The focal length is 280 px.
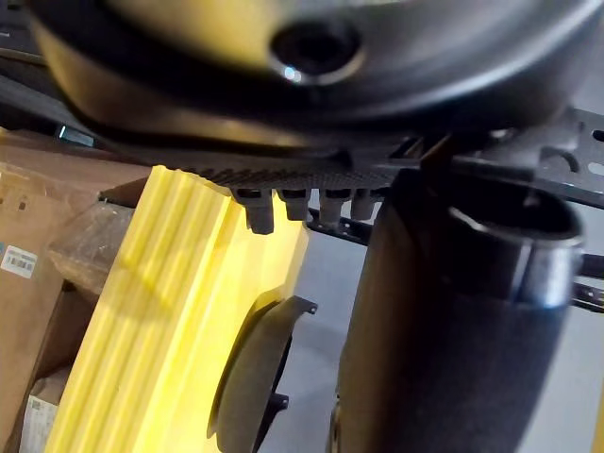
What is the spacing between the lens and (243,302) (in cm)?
24.2

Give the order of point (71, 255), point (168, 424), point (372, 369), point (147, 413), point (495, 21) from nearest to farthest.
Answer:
point (495, 21), point (372, 369), point (147, 413), point (168, 424), point (71, 255)

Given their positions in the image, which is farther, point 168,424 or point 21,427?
point 21,427

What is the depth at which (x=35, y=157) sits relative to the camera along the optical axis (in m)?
0.403

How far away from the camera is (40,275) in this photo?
0.345m

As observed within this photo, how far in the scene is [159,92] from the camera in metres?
0.043

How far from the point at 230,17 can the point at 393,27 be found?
0.069 feet

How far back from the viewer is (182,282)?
0.470 feet

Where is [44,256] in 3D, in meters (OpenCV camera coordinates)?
(-0.326, 0.016, 0.346)

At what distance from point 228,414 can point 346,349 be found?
0.746ft

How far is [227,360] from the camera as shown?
25.0cm

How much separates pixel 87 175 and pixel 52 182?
41mm

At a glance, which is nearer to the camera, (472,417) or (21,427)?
(472,417)

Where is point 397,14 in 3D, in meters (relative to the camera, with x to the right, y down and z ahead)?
(0.011, -0.029, 0.035)

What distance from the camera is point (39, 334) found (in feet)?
1.116

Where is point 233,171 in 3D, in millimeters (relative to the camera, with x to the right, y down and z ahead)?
(-20, -18, 70)

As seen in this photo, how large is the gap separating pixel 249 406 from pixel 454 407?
23.8 cm

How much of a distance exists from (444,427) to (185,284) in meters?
0.129

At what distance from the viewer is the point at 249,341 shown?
25.6 centimetres

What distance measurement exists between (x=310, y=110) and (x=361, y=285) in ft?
0.124

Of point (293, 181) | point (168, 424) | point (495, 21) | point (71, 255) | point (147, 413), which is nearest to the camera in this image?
point (495, 21)

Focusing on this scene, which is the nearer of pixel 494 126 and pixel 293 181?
pixel 494 126

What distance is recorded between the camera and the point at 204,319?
167 mm
